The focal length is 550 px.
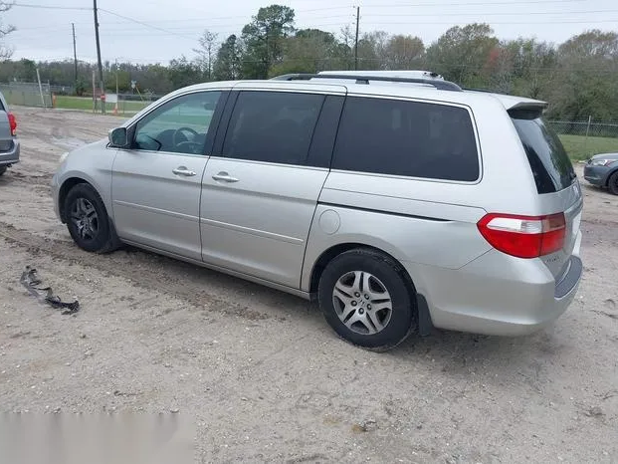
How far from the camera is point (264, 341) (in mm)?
3954

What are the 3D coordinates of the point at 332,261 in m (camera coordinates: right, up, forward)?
(0.17, -0.21, 3.84)

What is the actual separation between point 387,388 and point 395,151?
154 centimetres

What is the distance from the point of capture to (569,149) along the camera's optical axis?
23.2 metres

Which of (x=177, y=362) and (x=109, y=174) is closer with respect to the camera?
(x=177, y=362)

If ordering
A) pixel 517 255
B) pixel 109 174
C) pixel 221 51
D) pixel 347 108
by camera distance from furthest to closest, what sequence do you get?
pixel 221 51, pixel 109 174, pixel 347 108, pixel 517 255

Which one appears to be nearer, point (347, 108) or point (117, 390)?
point (117, 390)

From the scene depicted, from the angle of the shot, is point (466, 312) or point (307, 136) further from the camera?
point (307, 136)

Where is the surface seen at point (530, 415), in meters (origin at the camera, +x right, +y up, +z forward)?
(1.31, -1.08, 3.23)

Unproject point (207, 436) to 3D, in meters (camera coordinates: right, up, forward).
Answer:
(-0.53, -1.08, 2.87)

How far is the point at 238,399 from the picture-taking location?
10.5 feet

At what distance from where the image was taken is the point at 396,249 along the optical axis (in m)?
3.51

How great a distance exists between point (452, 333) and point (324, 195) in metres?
1.51

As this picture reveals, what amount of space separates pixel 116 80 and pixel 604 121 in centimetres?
4409

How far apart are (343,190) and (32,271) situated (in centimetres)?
312

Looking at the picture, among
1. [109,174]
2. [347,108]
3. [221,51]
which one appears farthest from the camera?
[221,51]

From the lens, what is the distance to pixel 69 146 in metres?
15.7

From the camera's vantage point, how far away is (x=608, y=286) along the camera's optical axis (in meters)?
5.52

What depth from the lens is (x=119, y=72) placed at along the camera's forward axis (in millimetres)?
68561

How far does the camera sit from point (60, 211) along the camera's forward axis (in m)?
5.71

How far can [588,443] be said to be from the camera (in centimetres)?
298

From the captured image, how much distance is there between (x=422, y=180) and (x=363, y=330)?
3.70 feet

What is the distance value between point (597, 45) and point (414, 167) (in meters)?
60.8
